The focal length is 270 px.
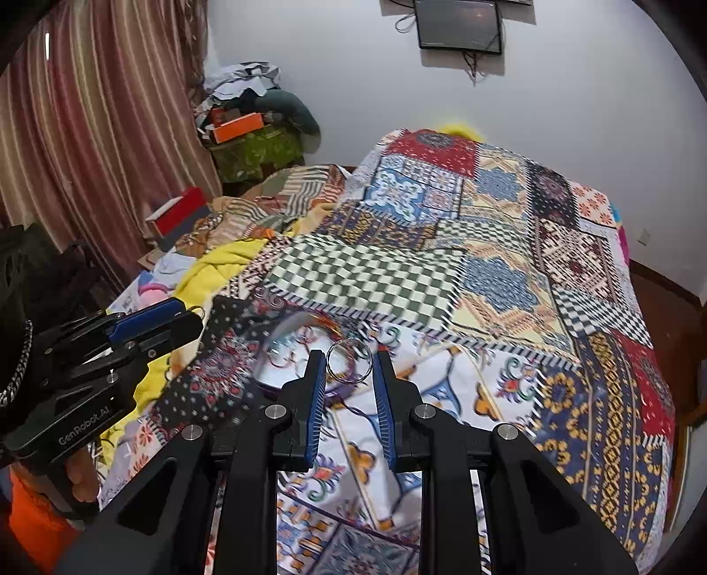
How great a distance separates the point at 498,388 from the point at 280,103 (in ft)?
5.356

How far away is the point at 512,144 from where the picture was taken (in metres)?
1.038

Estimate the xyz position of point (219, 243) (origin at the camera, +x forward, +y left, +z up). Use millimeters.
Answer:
(782, 387, 154)

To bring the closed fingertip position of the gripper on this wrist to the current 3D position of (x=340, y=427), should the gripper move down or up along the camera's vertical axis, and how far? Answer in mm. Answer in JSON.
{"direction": "down", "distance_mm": 88}

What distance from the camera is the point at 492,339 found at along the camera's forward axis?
9.89 inches

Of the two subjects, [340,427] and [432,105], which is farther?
[432,105]

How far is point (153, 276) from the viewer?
2.440ft

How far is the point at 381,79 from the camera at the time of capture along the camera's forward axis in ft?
3.666

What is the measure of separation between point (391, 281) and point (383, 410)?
24.5 centimetres

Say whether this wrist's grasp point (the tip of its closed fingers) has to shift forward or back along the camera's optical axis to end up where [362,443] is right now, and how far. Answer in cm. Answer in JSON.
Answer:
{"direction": "forward", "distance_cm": 9.1}

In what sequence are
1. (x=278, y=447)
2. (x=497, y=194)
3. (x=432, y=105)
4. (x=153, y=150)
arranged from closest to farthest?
(x=278, y=447)
(x=497, y=194)
(x=432, y=105)
(x=153, y=150)

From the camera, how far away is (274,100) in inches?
48.34

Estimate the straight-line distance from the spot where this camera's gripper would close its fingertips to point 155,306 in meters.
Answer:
0.129

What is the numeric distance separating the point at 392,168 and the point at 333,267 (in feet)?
1.199

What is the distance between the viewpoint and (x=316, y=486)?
0.193 m

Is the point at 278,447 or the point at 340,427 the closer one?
the point at 278,447

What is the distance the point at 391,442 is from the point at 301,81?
182.1 cm

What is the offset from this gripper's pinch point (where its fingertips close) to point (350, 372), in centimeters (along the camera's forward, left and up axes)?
(11.6, -0.5, -3.7)

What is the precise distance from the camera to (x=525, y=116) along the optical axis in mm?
887

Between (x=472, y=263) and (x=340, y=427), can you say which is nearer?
(x=340, y=427)

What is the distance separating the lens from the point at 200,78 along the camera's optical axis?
1.313m

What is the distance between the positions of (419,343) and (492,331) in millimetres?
83

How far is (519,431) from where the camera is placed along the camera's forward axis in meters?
0.062

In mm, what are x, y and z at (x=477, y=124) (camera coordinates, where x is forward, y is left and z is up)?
(1063, -673, 846)

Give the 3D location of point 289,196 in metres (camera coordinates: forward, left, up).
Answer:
(0.980, 0.208, 0.363)

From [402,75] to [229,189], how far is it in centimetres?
131.0

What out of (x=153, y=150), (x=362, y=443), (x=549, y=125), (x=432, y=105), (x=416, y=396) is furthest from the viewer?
(x=153, y=150)
